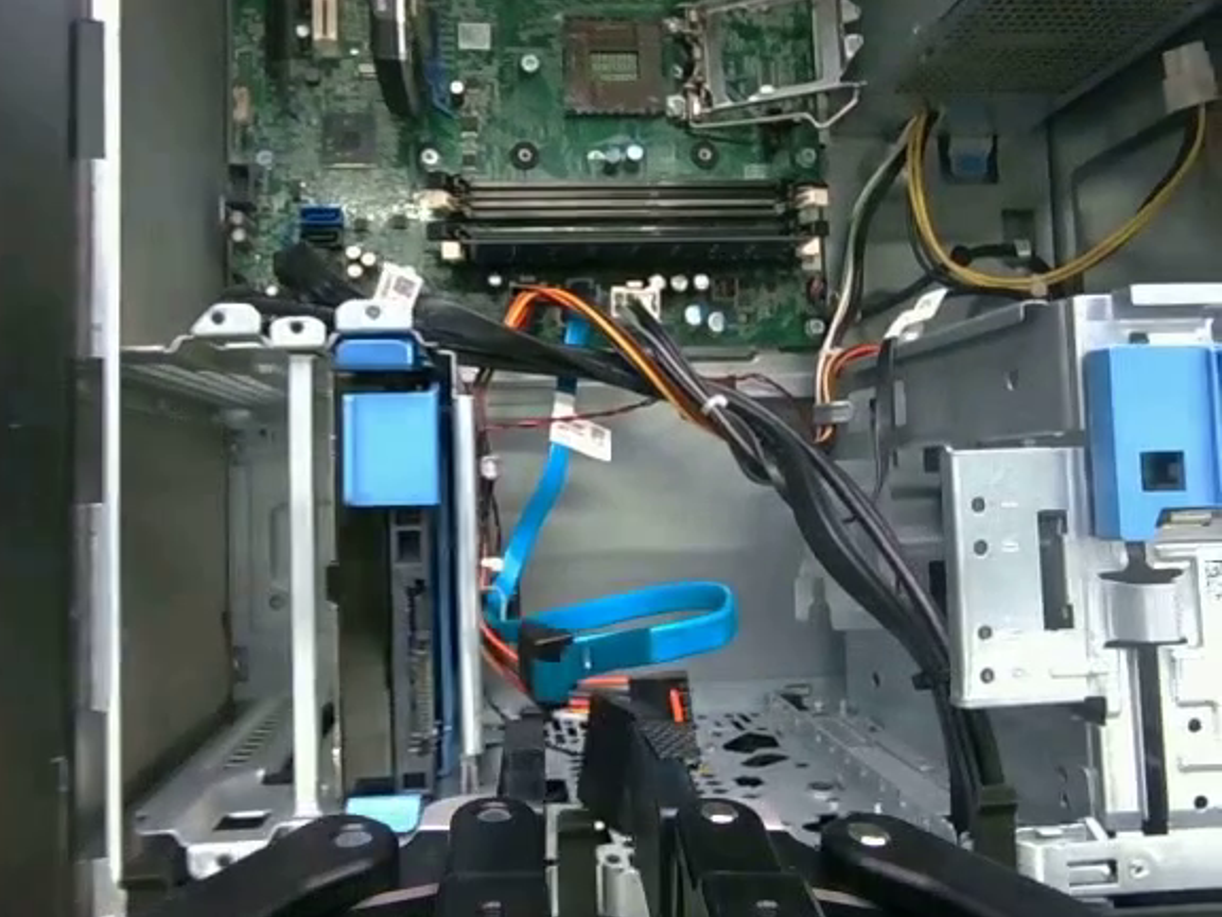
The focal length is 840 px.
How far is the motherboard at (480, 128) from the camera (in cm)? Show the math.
Physical span ≈ 24.4 cm
Edges: (231, 123), (823, 136)
Apparent span = √((823 − 231)² + (136 − 123)²) = 592 px
Depth = focal length × physical span ÷ apparent span = 840 × 24.4 ÷ 592 = 34.6 cm
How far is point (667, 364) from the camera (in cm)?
29.0
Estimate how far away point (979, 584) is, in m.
0.20
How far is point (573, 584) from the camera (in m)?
0.36
